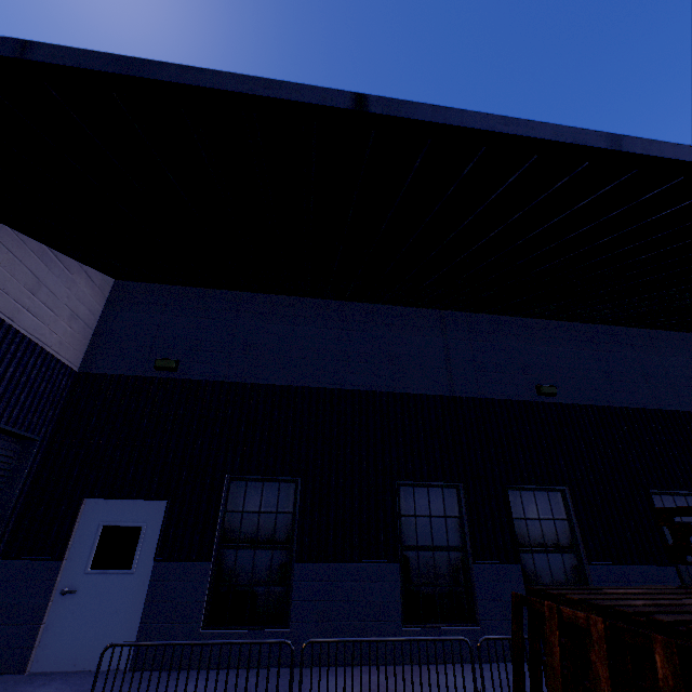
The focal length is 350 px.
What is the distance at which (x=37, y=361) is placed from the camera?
21.0 ft

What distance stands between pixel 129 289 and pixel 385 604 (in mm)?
8997

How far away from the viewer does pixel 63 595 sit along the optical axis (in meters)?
5.89

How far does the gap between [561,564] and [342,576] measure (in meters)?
4.63

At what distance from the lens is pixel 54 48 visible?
2523 mm

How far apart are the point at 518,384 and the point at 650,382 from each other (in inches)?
155

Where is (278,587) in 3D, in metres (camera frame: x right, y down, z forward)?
(-1.25, 4.46, 6.39)

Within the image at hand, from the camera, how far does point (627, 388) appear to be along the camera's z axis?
926 cm

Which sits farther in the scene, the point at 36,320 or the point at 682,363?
the point at 682,363

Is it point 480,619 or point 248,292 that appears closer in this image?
point 480,619

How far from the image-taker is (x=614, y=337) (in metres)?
10.0

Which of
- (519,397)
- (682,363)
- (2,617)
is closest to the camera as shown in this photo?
(2,617)

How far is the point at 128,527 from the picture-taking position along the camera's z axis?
6473 mm

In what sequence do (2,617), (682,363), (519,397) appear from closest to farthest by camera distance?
(2,617) → (519,397) → (682,363)

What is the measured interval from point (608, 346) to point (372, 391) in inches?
279

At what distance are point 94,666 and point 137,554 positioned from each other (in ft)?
5.14

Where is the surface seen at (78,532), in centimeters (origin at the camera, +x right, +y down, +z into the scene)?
(-489, 340, 632)

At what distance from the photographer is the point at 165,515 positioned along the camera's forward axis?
6523mm

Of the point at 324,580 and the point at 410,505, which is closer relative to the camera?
the point at 324,580

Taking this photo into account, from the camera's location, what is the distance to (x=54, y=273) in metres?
6.66

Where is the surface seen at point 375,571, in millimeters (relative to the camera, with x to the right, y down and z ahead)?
(566, 4289, 6582)

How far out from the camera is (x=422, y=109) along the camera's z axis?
9.25 feet

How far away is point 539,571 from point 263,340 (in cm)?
777
